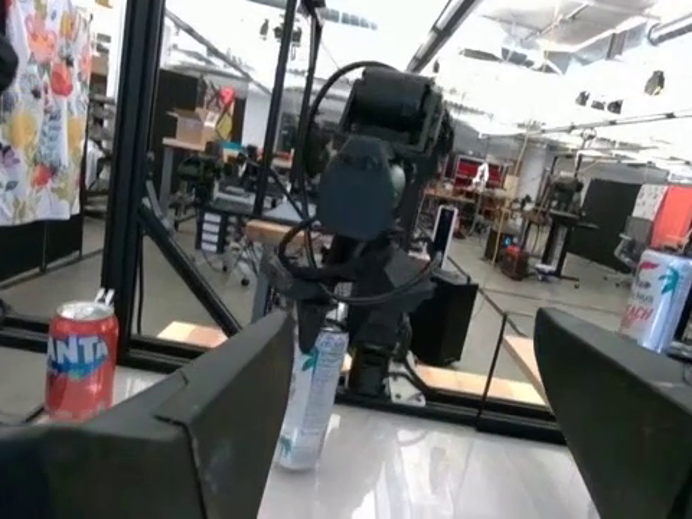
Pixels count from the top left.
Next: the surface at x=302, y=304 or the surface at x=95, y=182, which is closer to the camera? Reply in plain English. Of the surface at x=95, y=182 and the surface at x=302, y=304, the one nearer the lens is the surface at x=302, y=304.
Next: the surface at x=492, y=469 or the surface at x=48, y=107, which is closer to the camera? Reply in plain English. Of the surface at x=48, y=107 and the surface at x=492, y=469, the one nearer the lens is the surface at x=492, y=469.
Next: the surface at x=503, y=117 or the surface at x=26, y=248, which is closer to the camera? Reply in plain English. Of the surface at x=26, y=248 and the surface at x=503, y=117, the one nearer the lens is the surface at x=26, y=248.
